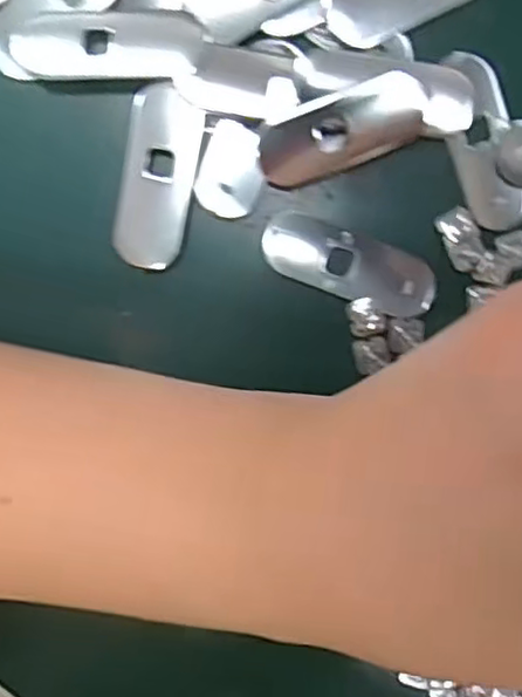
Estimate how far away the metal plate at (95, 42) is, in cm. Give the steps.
Edge pixels: (8, 47), (205, 43)
Physical size ≈ 5.4 cm
Apparent size = √((205 - 8)² + (47 - 43)²) = 197 px
Focal length ≈ 740 px
Depth = focal length · physical size / apparent size = 740 · 5.4 / 197 = 20.3 cm
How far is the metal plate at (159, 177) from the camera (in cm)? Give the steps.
Edge pixels: (170, 84), (140, 268)
Physical size ≈ 5.2 cm
Apparent size = √((170 - 140)² + (268 - 84)²) = 186 px
Depth = focal length · physical size / apparent size = 740 · 5.2 / 186 = 20.7 cm
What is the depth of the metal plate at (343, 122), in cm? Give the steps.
Edge pixels: (258, 163), (426, 96)
Physical size ≈ 5.1 cm
Apparent size = √((426 - 258)² + (163 - 96)²) = 181 px
Depth = focal length · physical size / apparent size = 740 · 5.1 / 181 = 20.9 cm
